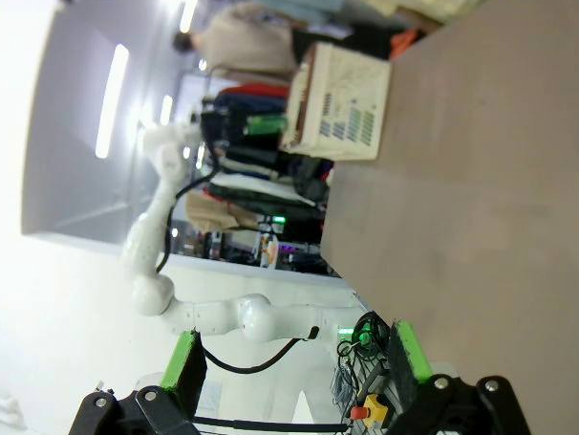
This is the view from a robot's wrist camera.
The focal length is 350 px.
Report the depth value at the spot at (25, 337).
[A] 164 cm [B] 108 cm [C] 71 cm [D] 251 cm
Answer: [A] 164 cm
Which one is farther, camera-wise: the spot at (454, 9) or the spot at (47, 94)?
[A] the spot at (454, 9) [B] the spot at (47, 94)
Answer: [B] the spot at (47, 94)
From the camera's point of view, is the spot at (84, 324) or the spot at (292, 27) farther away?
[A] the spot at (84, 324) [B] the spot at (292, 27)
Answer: [B] the spot at (292, 27)
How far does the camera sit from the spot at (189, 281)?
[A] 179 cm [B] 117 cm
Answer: [A] 179 cm
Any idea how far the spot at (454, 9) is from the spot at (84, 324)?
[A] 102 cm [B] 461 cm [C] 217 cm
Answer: [C] 217 cm
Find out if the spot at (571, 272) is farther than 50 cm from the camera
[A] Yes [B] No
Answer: [B] No
